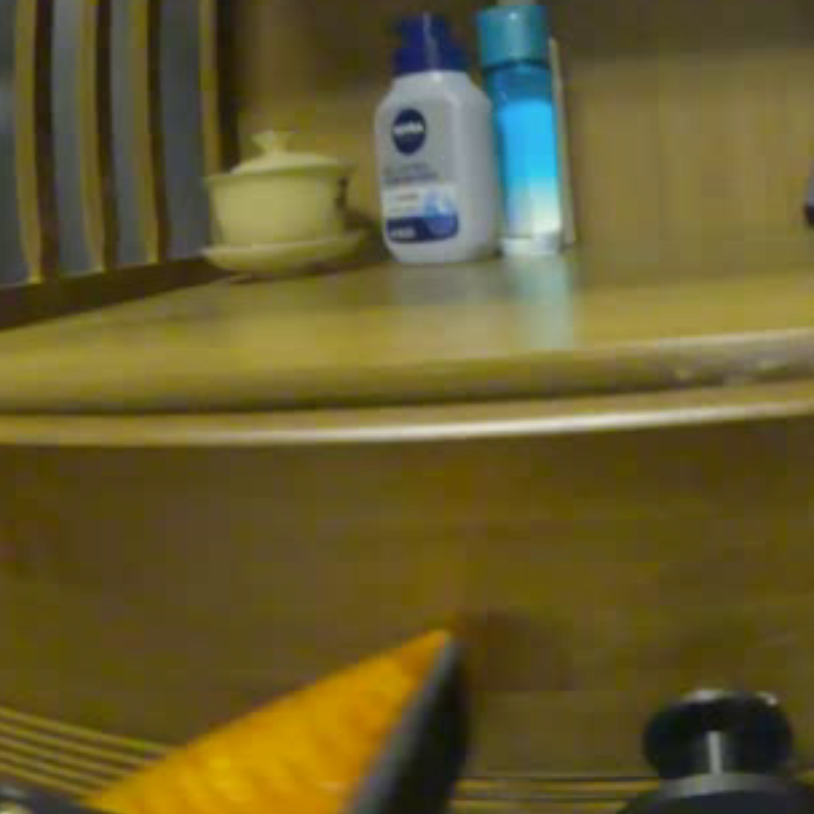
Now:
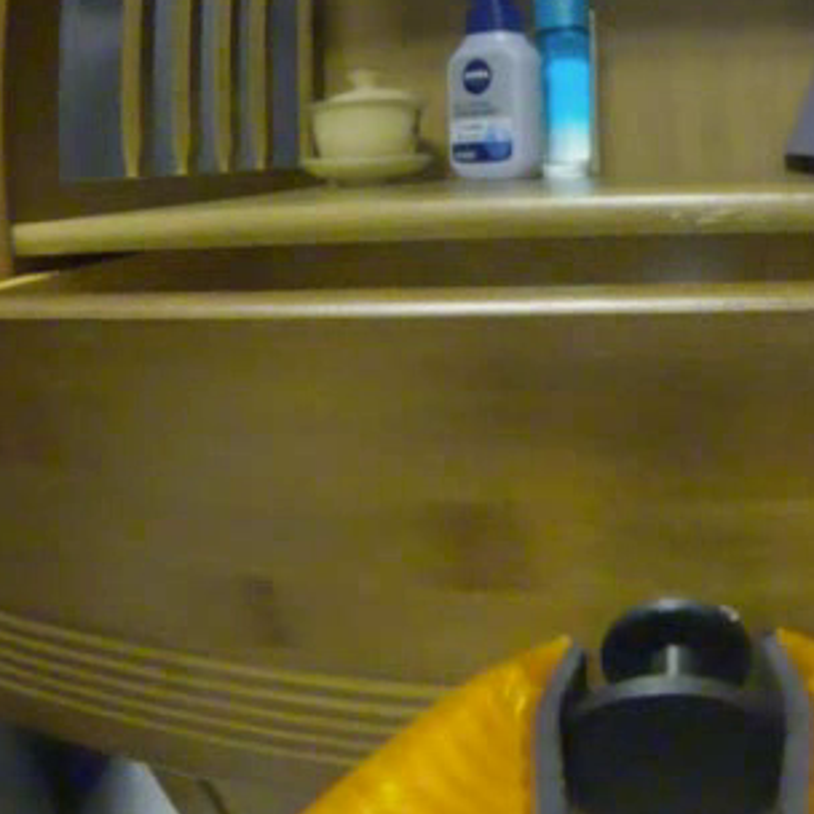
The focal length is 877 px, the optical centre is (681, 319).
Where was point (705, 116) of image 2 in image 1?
[701, 163]
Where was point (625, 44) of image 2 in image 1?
[596, 77]
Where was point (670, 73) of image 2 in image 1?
[655, 111]
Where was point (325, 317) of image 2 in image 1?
moved
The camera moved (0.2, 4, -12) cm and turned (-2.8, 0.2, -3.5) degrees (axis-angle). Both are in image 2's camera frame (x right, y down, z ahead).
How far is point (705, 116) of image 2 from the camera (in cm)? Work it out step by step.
In image 1: (701, 163)
Lens distortion: too large to triangulate
Depth ≈ 60.1 cm
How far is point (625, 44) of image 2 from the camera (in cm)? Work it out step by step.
In image 1: (596, 77)
Lens distortion: too large to triangulate
Depth ≈ 59.0 cm
